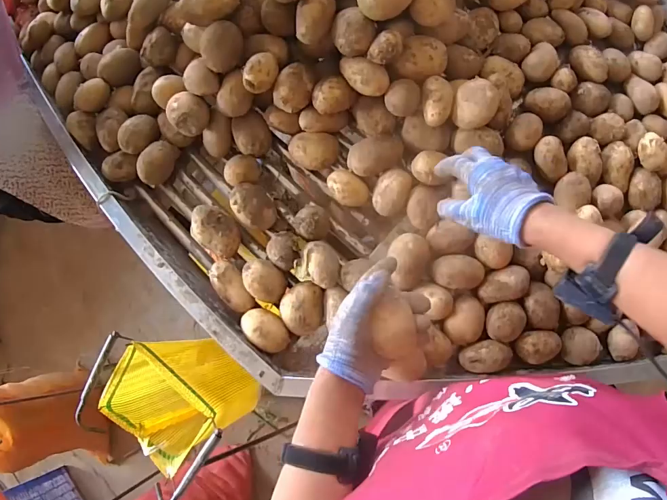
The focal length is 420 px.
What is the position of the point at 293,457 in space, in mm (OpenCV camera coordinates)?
(-44, 191, 354)

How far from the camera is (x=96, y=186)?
0.550 m

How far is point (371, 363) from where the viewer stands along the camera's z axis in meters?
0.398

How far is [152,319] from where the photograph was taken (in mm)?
1531

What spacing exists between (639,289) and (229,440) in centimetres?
141.7

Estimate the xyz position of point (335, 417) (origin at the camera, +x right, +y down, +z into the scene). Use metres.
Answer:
(-0.002, 0.154, 0.365)

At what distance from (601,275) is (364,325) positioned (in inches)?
8.66

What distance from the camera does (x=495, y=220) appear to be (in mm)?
368

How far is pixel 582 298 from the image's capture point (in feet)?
1.135

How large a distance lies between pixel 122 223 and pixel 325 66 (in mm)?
356

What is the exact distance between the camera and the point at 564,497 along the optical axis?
0.517 feet

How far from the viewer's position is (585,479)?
157mm

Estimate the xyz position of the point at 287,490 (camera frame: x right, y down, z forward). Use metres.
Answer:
(-0.051, 0.215, 0.332)

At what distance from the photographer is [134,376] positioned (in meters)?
0.740

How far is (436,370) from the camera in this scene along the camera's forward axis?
0.489m
